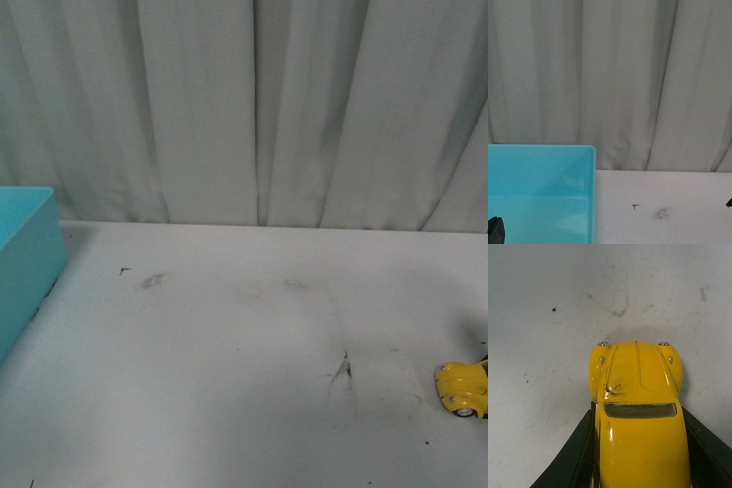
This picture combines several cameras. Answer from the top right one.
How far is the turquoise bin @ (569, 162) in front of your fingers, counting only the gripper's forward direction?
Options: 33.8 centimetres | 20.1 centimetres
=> 33.8 centimetres
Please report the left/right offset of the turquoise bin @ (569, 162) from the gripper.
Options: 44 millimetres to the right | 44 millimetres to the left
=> 44 millimetres to the left
